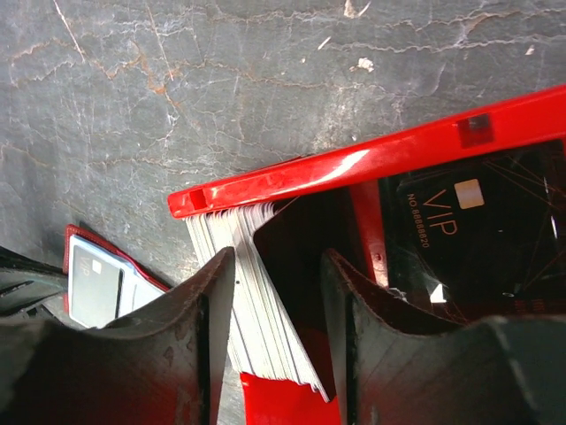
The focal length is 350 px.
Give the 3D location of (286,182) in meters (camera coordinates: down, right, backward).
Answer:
(-0.010, 0.001, -0.111)

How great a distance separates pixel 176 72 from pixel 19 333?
211 mm

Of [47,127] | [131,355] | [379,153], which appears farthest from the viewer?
[47,127]

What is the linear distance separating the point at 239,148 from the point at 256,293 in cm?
9.4

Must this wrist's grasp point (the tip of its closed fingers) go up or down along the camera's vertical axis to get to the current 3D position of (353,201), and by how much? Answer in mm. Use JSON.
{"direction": "up", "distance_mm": 23}

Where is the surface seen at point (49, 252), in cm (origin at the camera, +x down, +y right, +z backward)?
(4.1, -24.3, -35.9)

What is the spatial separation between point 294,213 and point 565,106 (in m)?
0.088

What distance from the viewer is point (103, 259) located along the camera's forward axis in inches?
11.37

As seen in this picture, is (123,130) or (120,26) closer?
(120,26)

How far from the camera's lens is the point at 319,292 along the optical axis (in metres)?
0.148

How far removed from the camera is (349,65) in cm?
16.4

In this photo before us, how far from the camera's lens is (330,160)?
10.3 cm

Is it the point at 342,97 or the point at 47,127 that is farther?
the point at 47,127

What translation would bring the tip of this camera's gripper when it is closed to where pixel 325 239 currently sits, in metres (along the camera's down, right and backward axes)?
(-0.006, 0.021, -0.002)

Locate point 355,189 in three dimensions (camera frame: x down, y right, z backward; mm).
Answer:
(-11, 33, -157)

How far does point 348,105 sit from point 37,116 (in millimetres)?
284

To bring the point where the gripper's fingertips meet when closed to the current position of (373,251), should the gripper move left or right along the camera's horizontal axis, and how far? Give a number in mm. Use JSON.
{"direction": "right", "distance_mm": 45}

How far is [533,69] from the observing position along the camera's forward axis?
13.1 centimetres

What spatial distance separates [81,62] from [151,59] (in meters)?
0.074

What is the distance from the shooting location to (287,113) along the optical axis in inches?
7.30

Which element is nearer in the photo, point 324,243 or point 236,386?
point 324,243

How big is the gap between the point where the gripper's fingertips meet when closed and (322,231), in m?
0.022

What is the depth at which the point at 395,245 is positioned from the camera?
15.3cm

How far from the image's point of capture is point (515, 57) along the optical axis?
133 millimetres

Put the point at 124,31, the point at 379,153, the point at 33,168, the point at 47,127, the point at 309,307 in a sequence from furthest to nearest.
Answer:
the point at 33,168 > the point at 47,127 > the point at 124,31 > the point at 309,307 > the point at 379,153

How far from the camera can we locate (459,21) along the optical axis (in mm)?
138
